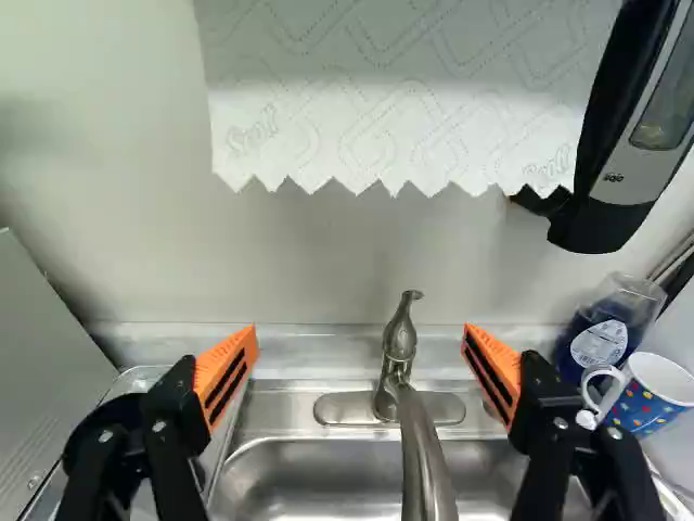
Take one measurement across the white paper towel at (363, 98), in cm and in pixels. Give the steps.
True span ~ 19.9 cm
Endpoints: (209, 98), (587, 98)
Span in pixels = 587 - 209 = 378 px
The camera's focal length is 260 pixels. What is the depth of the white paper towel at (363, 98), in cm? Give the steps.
Depth = focal length * true span / span in pixels = 260 * 19.9 / 378 = 13.7 cm
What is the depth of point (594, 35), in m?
0.122
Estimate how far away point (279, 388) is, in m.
0.470
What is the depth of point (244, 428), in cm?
41.2
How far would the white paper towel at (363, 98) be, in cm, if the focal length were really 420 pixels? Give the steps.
Depth = focal length * true span / span in pixels = 420 * 19.9 / 378 = 22.1 cm
